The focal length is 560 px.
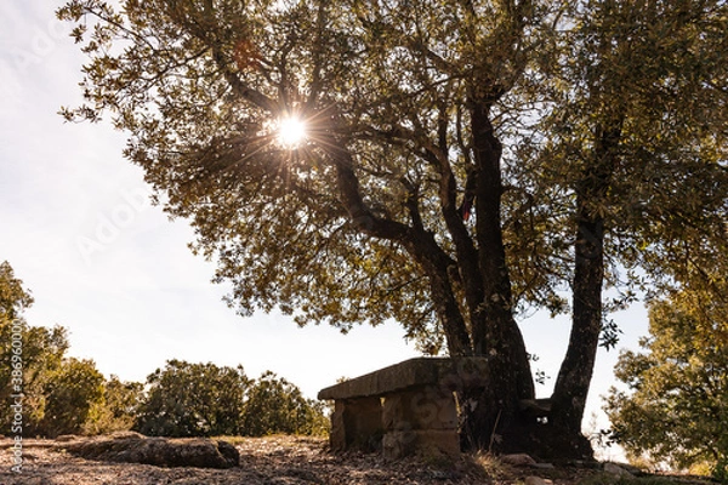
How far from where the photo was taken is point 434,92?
8352mm

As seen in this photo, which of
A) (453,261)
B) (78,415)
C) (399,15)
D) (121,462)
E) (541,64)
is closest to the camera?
(121,462)

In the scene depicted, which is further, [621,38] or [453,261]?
[453,261]

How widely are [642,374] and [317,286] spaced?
17732 mm

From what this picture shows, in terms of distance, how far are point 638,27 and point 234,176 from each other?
643 centimetres

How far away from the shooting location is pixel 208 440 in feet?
22.0

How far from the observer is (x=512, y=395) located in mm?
8414

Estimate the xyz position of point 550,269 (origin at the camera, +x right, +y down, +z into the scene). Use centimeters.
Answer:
(332, 49, 996)

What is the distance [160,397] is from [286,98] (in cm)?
938

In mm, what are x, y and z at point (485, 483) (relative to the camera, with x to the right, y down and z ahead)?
(1259, 2487, 5777)

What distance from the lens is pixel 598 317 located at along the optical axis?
342 inches

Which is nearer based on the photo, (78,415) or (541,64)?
(541,64)

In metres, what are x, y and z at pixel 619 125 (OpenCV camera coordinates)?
(3.78, -1.73, 8.28)

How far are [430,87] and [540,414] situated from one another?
16.7 ft

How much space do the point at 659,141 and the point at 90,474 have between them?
7.57m

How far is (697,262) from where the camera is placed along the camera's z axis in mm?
9820

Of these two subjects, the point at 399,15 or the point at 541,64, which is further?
the point at 399,15

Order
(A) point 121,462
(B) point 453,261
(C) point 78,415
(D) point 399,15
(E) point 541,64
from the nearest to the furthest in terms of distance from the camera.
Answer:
(A) point 121,462 → (E) point 541,64 → (D) point 399,15 → (B) point 453,261 → (C) point 78,415

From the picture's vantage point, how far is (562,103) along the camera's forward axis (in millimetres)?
7555

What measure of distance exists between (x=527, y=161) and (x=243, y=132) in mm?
4928

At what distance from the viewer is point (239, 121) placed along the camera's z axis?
33.3ft

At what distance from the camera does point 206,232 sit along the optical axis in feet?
39.3

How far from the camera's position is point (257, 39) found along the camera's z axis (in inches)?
342
